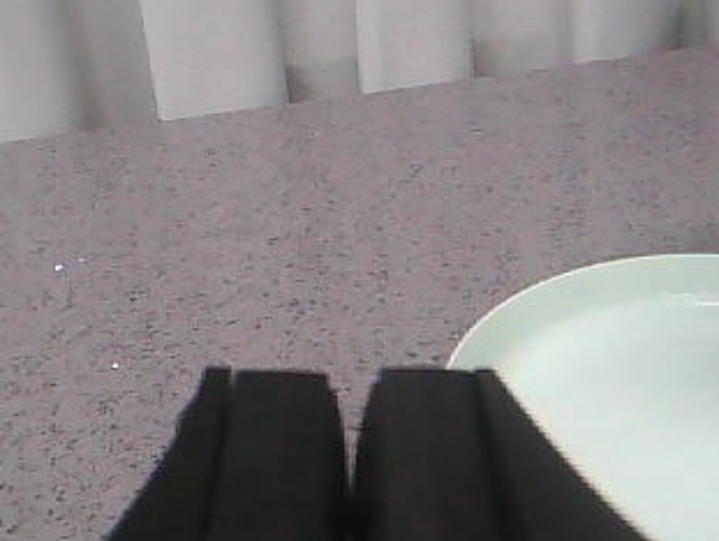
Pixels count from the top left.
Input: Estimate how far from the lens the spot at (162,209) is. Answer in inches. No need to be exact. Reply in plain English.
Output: The depth of the spot at (162,209) is 24 in.
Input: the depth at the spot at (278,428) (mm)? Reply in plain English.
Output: The spot at (278,428) is at a depth of 103 mm.
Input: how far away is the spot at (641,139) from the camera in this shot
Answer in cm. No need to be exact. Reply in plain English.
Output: From the lens, the spot at (641,139) is about 61 cm away.
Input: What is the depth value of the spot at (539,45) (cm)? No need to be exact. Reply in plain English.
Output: Measured from the camera, the spot at (539,45) is 74 cm away.
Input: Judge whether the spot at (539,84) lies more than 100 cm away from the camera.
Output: No.
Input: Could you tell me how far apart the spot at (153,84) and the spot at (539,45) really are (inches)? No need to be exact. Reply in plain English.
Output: The spot at (539,45) lies at a distance from the spot at (153,84) of about 10 in.
